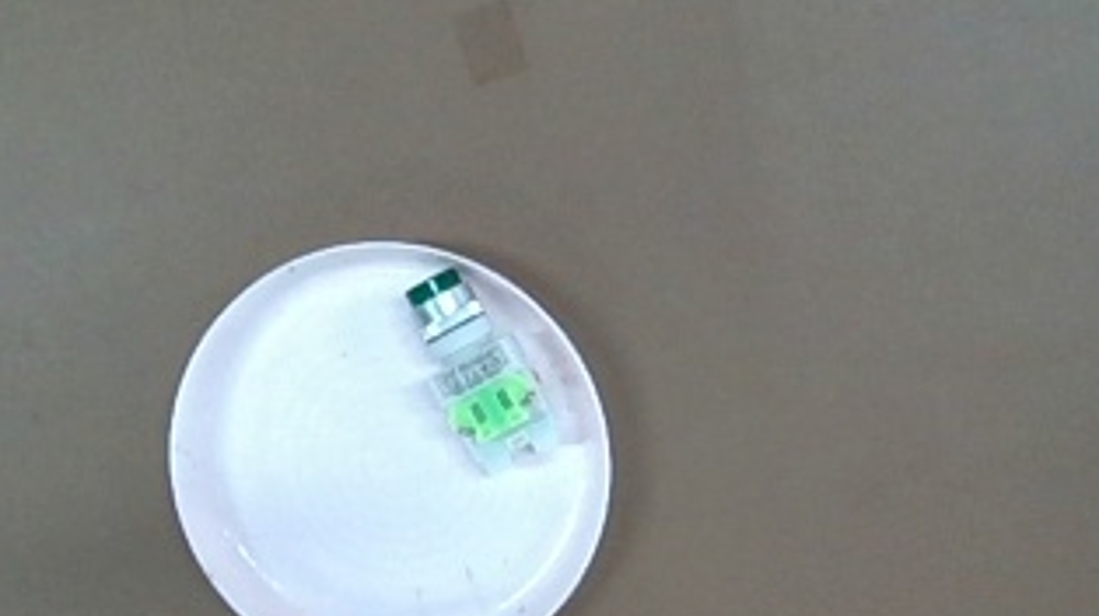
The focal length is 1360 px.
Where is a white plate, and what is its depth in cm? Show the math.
Pixel: (344, 519)
Endpoints: (238, 612), (542, 308)
Size in the image = √((542 − 238)² + (612 − 308)²) = 430 px
Physical size ≈ 18.6 cm
Distance from the camera = focal length × physical size / size in the image = 1360 × 18.6 / 430 = 58.8 cm
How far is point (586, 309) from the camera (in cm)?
56.0
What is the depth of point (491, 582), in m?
0.58
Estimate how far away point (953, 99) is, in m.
0.54
